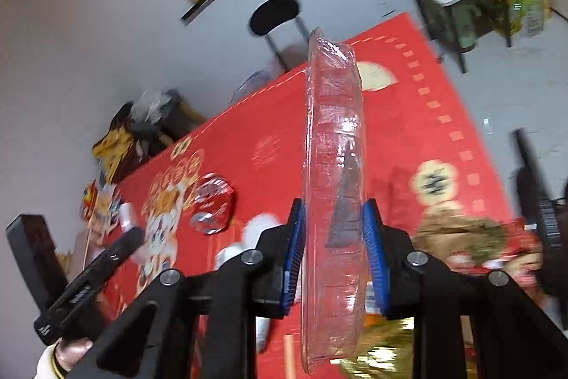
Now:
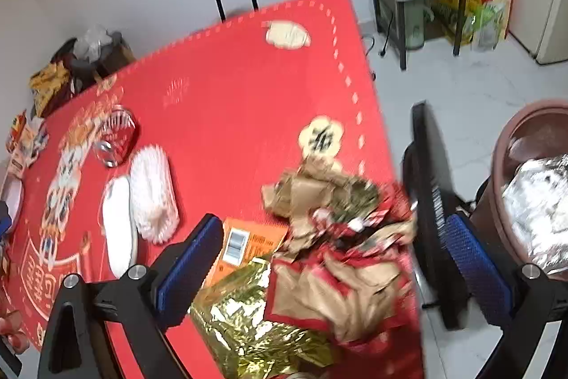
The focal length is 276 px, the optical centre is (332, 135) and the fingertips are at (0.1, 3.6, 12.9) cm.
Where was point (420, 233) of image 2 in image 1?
[545, 259]
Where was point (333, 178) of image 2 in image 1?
[465, 226]
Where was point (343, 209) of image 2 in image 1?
[479, 252]
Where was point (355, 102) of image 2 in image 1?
[457, 141]
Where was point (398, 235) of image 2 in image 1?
[529, 264]
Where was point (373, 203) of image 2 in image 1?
[503, 241]
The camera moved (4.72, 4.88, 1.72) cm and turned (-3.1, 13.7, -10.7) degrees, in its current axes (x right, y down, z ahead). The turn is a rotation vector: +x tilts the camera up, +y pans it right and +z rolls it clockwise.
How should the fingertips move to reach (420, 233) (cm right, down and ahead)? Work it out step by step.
In image 1: (545, 259)
Lens distortion: too large to triangulate
Depth ≈ 20.5 cm
Right of the camera ≈ 7.1 cm
Down from the camera ≈ 7.9 cm
Offset = (right, down, depth) - fingertips = (7.1, 7.9, 20.5) - (0.1, 3.6, 12.9) = (7.0, 4.3, 7.6) cm
Between the fingers? no
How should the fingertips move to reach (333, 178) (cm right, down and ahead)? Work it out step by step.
In image 1: (465, 226)
Lens distortion: too large to triangulate
Depth ≈ 21.9 cm
Right of the camera = (x - centre x) × depth / focal length = (333 - 332) × 21.9 / 276 = 0.1 cm
Down from the camera = (y - centre y) × depth / focal length = (178 - 135) × 21.9 / 276 = 3.4 cm
Offset = (right, down, depth) - fingertips = (0.1, 3.4, 21.9) - (0.1, 3.6, 12.9) = (0.0, -0.2, 9.0) cm
Between the fingers? no
